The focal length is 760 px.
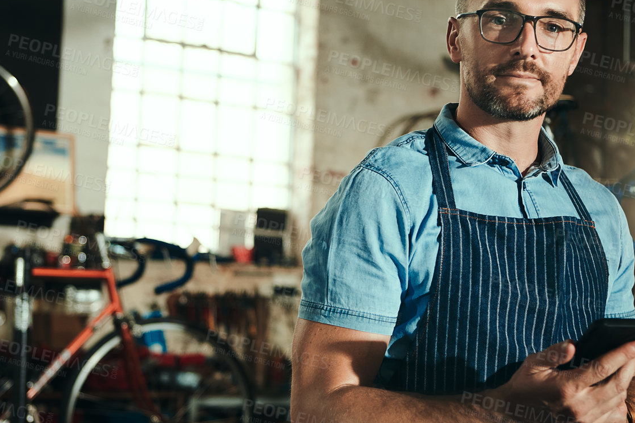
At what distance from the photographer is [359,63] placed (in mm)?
5262

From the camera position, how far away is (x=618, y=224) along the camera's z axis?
1.41m

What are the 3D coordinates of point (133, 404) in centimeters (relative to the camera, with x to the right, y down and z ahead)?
(-94, 99, 383)

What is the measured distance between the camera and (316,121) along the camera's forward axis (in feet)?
16.9

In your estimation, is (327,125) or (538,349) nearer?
(538,349)

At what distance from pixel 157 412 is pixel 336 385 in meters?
2.59

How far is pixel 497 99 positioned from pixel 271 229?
380cm

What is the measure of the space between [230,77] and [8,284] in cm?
213

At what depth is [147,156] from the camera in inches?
195

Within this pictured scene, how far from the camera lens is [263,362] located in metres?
4.64

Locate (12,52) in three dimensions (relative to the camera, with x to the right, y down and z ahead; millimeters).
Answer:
(-1714, -896, 4287)

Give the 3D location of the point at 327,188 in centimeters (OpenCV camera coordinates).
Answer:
(7, -15, 513)

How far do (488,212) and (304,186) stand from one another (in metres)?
3.97

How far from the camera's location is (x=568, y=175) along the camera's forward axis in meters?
1.40

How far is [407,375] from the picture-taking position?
1131 millimetres

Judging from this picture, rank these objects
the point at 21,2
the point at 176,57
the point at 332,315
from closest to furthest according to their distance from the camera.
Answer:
the point at 332,315 → the point at 21,2 → the point at 176,57

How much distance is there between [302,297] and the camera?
42.2 inches

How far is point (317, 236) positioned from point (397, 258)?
121 millimetres

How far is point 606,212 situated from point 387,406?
25.9 inches

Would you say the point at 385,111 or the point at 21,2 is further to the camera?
the point at 385,111

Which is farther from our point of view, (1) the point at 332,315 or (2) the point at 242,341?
(2) the point at 242,341

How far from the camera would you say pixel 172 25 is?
5096 millimetres

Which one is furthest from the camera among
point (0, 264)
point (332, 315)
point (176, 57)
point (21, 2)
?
point (176, 57)
